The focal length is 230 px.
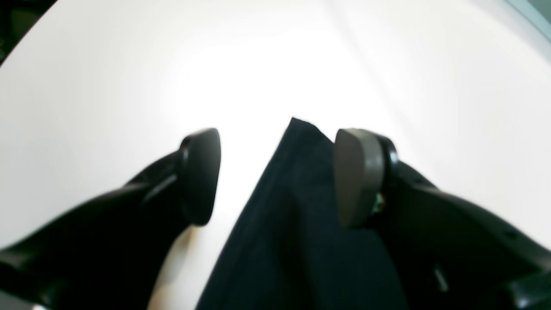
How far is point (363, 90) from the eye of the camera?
235mm

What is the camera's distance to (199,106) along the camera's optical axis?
204 mm

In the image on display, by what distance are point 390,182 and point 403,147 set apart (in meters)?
0.167

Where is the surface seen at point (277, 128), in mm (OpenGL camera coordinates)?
(-2, 26, -210)

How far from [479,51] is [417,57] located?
0.087m

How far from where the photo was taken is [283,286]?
0.572 ft

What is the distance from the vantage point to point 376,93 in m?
0.236

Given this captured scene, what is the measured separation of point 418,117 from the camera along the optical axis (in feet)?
0.777

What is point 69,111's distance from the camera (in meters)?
0.185

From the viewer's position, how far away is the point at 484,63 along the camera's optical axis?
0.881 ft

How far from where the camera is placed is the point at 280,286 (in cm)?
17.4

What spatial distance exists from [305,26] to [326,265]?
9.06 inches

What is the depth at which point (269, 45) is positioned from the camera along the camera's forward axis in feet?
0.761

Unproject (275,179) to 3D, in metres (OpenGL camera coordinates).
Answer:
(-0.004, -0.018, -0.198)

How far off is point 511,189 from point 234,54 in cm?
30.5

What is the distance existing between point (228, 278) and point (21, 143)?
0.611 ft

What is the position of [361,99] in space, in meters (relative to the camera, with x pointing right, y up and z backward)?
(0.081, 0.057, -0.231)

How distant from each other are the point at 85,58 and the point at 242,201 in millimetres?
181
